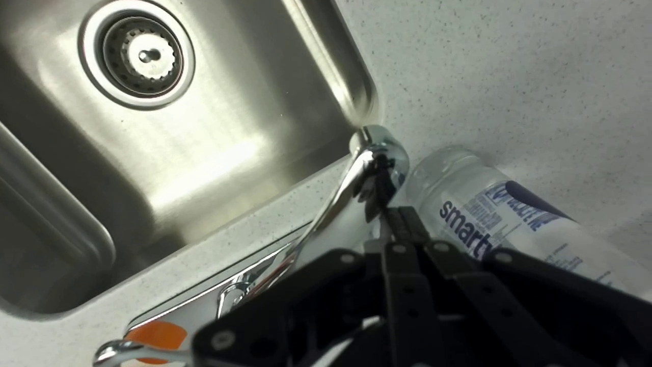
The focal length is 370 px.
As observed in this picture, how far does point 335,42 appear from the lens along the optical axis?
394 millimetres

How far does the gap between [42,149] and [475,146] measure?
1.511ft

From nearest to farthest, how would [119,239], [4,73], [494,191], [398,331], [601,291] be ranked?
[398,331]
[601,291]
[494,191]
[4,73]
[119,239]

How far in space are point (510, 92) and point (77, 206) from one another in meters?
0.478

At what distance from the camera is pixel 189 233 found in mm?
461

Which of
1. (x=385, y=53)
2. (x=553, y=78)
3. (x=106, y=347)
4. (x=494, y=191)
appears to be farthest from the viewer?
(x=553, y=78)

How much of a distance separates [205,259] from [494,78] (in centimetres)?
29.2

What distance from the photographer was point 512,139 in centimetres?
32.7

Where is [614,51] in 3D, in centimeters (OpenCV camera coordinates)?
(23.4, -10.9, 30.5)

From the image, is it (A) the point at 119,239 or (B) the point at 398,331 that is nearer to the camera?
(B) the point at 398,331

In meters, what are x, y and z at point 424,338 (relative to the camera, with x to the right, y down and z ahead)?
(0.020, 0.032, 0.079)

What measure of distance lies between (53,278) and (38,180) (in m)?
0.112

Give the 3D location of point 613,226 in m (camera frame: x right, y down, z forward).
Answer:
(0.287, 0.042, 0.377)

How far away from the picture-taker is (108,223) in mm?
462

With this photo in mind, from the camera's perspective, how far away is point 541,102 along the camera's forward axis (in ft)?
1.038

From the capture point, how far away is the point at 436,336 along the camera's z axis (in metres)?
0.079

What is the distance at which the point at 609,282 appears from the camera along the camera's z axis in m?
0.185

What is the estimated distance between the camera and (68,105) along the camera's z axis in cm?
41.9

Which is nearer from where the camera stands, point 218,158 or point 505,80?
point 505,80

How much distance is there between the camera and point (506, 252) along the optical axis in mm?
121

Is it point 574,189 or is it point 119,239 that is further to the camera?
point 119,239

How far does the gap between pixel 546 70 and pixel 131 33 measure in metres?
0.414

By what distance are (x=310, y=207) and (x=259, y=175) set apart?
147mm
